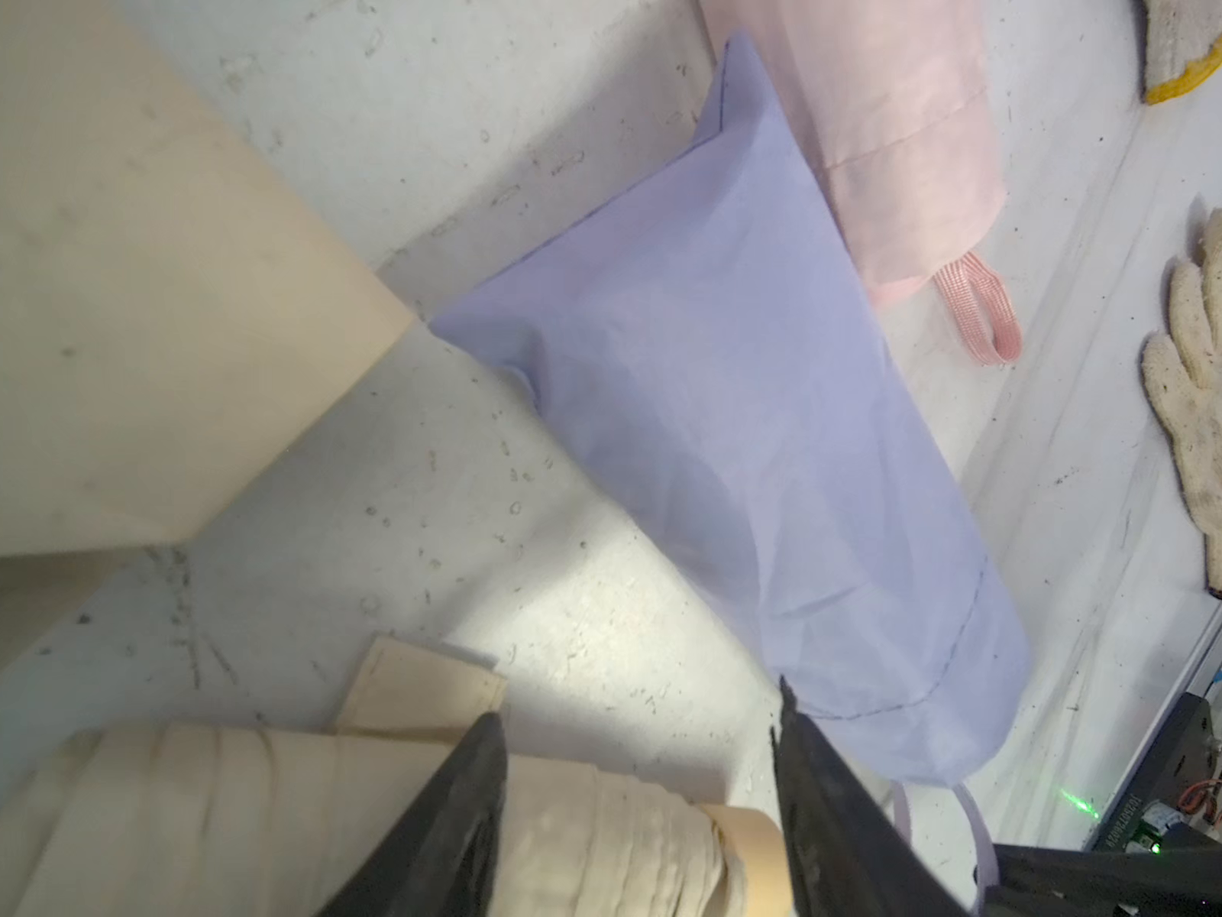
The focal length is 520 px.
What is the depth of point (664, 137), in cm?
12.5
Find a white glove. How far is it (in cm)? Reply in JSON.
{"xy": [1205, 367], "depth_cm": 26.6}
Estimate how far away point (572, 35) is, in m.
0.11
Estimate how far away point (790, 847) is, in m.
0.09
